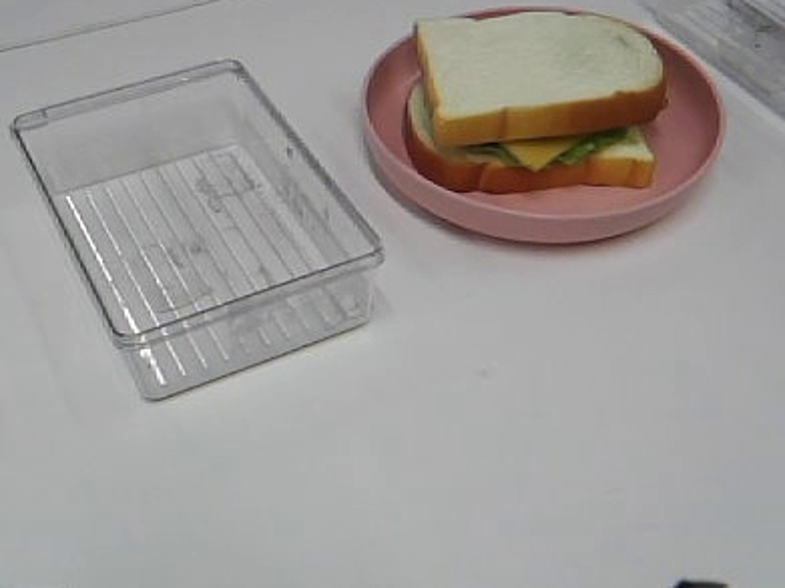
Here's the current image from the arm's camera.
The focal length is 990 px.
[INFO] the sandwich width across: 14.7 cm
